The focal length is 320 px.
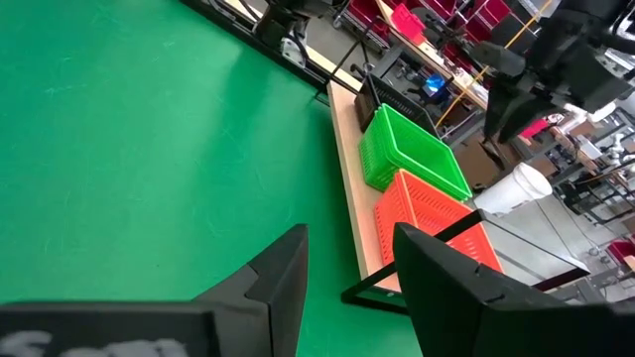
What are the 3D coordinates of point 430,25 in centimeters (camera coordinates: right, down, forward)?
(101.7, -143.7, 294.8)

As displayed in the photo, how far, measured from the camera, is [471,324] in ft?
0.203

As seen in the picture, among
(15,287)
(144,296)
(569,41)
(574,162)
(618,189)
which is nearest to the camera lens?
(15,287)

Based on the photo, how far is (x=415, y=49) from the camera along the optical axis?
2.356 meters

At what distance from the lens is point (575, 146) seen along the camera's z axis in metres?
3.081

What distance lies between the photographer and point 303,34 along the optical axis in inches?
24.57

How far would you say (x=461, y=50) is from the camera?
3.286 meters

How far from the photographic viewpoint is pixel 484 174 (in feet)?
11.369

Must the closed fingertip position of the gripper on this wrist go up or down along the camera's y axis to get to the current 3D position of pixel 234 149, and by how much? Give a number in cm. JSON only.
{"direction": "up", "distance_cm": 5.8}

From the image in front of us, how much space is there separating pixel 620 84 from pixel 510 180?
10.232 feet

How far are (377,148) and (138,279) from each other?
0.305 metres

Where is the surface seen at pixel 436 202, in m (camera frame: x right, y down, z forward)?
(0.150, 0.027, 0.414)

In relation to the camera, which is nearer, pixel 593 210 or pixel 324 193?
pixel 324 193

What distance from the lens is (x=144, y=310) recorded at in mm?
35

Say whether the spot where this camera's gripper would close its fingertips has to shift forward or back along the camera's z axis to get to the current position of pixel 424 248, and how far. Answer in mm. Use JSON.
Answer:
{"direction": "back", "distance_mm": 25}

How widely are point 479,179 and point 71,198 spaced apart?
3762 millimetres

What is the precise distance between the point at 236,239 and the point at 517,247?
3.605 m

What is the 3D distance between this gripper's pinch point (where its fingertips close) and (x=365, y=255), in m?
0.253

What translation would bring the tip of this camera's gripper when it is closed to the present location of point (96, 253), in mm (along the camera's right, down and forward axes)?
(-177, 35, 129)

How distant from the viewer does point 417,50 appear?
2360mm

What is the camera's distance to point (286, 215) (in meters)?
0.382

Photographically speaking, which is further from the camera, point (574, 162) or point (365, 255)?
point (574, 162)

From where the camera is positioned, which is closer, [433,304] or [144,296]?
[433,304]

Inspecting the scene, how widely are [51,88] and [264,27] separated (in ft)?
1.213

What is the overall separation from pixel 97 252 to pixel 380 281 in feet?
0.801

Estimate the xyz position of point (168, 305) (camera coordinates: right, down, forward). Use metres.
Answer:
(-0.017, 0.014, 0.035)

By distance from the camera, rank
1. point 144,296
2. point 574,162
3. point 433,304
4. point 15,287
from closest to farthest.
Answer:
1. point 433,304
2. point 15,287
3. point 144,296
4. point 574,162
